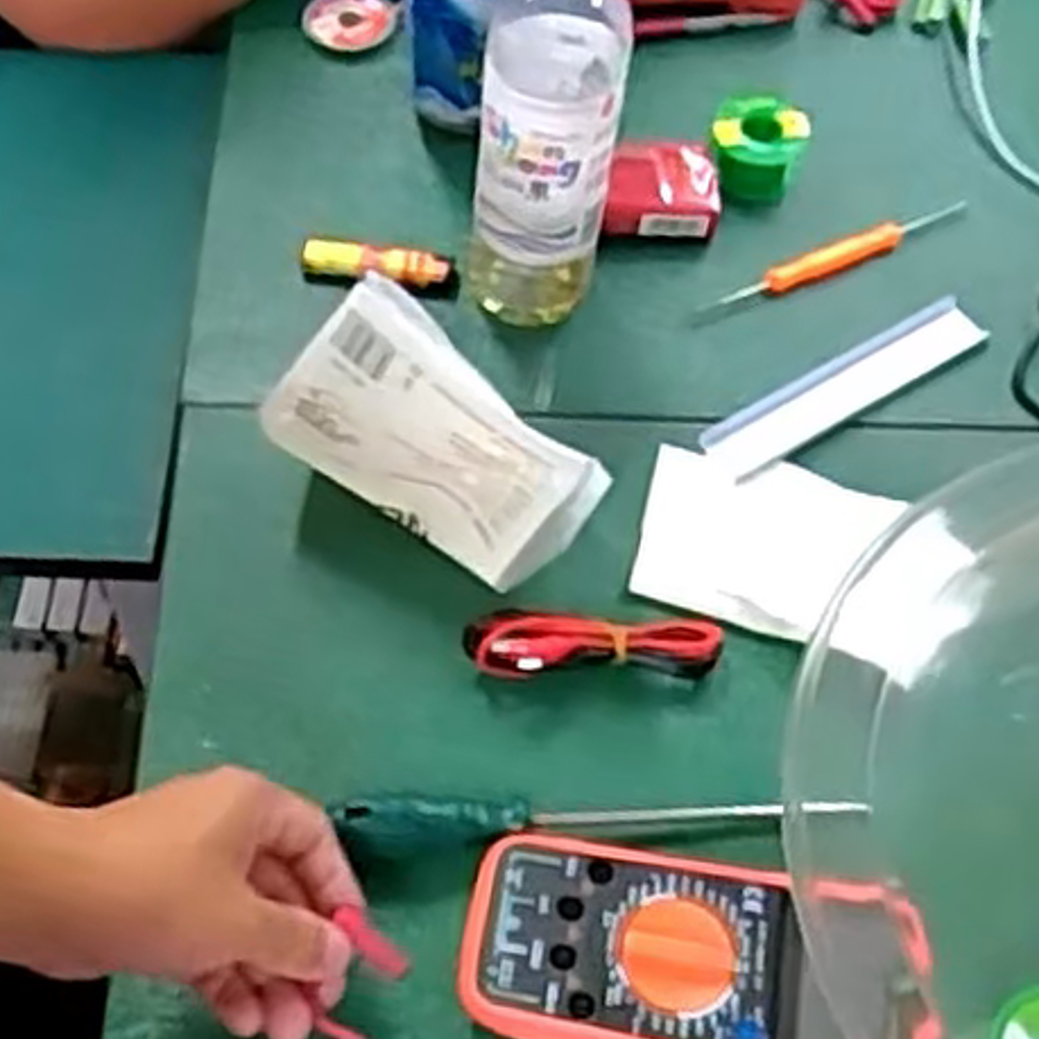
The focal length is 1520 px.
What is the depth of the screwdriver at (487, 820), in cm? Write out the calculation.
Edge pixels: (333, 817), (862, 817)
Actual size across the line of sight ≈ 22.1 cm
Size in the image = 862 − 333 = 529 px
Depth = focal length × actual size / size in the image = 1520 × 22.1 / 529 = 63.5 cm
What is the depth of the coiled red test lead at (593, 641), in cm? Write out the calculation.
Edge pixels: (463, 644), (724, 644)
Actual size across the line of sight ≈ 11.6 cm
Size in the image = 724 − 463 = 261 px
Depth = focal length × actual size / size in the image = 1520 × 11.6 / 261 = 67.6 cm
